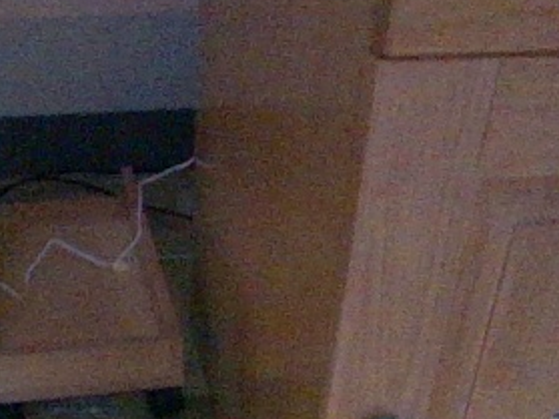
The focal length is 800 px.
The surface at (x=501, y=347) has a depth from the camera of 481 mm.
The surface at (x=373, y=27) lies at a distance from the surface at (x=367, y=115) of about 40 mm.
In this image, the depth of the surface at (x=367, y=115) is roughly 391 mm.
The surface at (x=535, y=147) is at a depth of 416 mm.
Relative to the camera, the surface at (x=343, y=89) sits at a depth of 421 mm.
